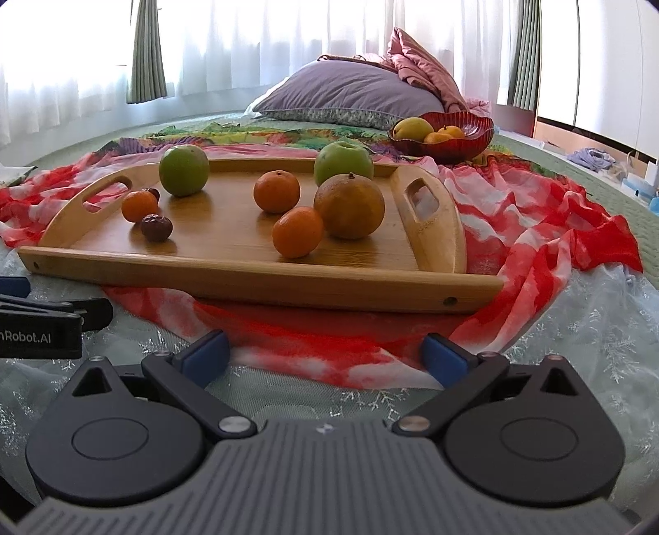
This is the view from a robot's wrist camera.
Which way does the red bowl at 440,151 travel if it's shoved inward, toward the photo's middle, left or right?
Left
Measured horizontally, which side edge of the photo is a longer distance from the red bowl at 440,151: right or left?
Left
